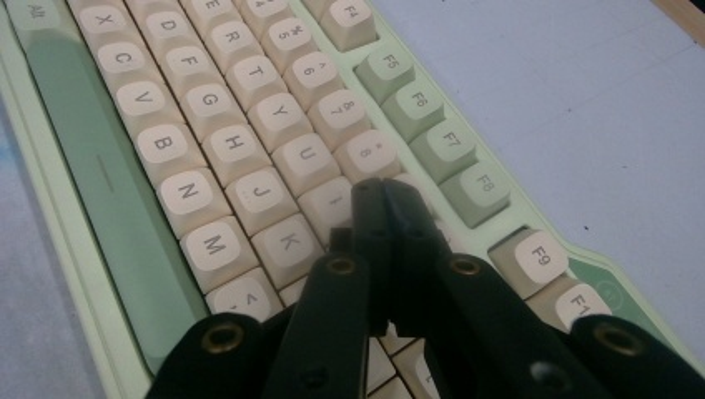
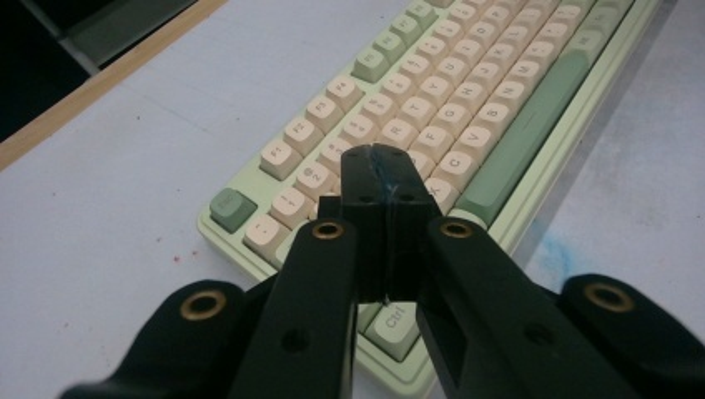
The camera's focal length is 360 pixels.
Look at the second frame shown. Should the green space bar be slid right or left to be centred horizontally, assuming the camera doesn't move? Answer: Left.
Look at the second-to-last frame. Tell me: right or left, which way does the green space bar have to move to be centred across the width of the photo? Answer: Right.
